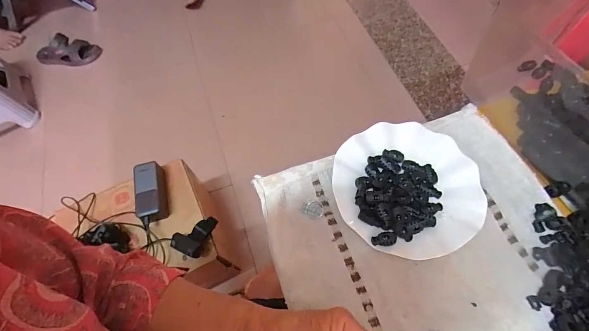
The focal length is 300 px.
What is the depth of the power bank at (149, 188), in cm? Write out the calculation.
Opposite edges: (147, 162), (153, 222)
Actual size ≈ 13.8 cm
Size in the image = sqrt((153 - 147)^2 + (222 - 162)^2) = 60 px
Distance = focal length * actual size / size in the image = 300 * 13.8 / 60 = 69.0 cm
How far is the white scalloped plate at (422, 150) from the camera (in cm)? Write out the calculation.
Opposite edges: (333, 193), (485, 193)
Actual size ≈ 19.8 cm
Size in the image = 485 - 333 = 152 px
Distance = focal length * actual size / size in the image = 300 * 19.8 / 152 = 39.1 cm
